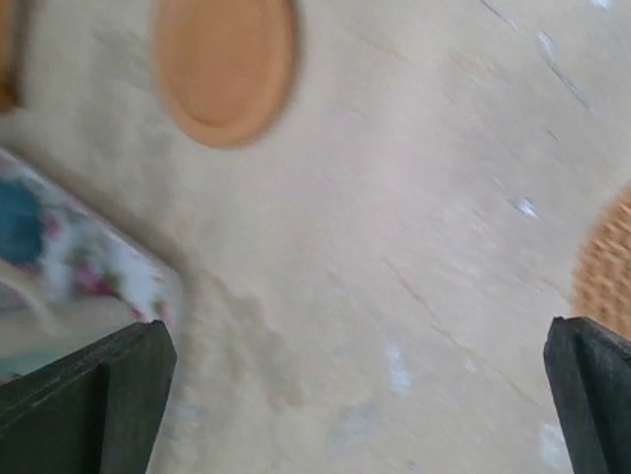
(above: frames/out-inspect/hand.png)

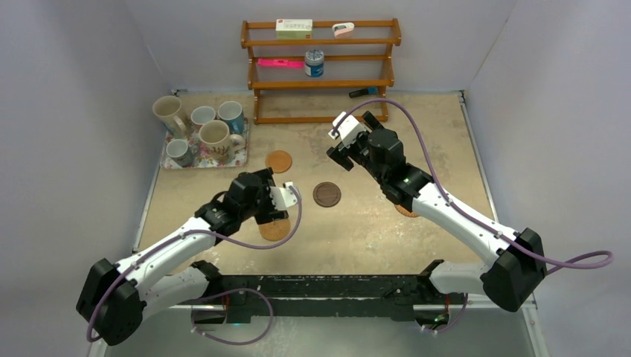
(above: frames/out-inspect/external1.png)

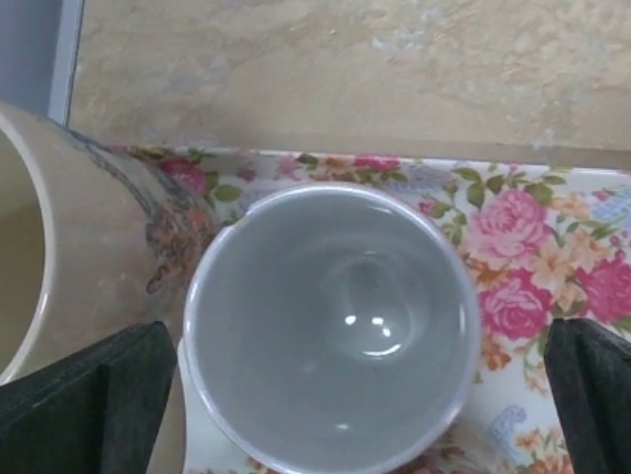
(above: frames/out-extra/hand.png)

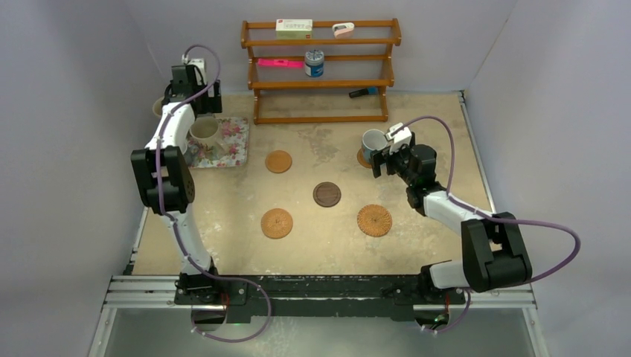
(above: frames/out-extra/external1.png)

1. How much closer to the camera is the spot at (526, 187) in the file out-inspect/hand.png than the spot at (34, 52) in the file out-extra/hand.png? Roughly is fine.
0.14 m
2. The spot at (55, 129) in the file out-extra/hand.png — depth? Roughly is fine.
0.19 m
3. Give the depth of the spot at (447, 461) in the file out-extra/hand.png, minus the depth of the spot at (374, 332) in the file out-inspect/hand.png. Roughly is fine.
-0.07 m
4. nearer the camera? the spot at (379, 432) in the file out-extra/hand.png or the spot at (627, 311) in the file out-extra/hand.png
the spot at (379, 432) in the file out-extra/hand.png
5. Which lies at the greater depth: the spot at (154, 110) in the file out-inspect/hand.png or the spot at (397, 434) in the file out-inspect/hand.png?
the spot at (154, 110) in the file out-inspect/hand.png
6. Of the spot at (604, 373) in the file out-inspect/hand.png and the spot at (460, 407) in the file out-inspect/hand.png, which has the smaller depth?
the spot at (604, 373) in the file out-inspect/hand.png
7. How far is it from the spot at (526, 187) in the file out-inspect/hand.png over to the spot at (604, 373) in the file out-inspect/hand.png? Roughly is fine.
0.12 m
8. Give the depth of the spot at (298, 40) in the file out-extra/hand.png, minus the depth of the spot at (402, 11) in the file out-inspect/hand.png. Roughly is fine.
0.06 m
